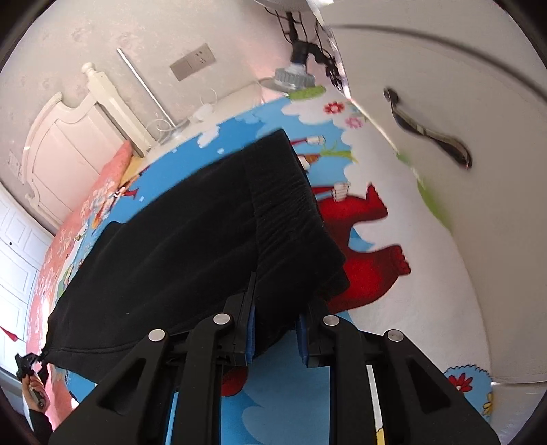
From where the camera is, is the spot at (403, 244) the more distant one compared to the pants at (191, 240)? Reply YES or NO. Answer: NO
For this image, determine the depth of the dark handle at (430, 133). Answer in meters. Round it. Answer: Roughly 0.11 meters
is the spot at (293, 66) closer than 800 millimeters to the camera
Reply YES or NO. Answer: YES
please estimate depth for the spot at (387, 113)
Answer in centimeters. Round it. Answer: Roughly 19 centimeters
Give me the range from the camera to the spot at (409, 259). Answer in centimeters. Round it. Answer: Roughly 14 centimeters
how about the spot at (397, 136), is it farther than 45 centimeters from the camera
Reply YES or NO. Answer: NO
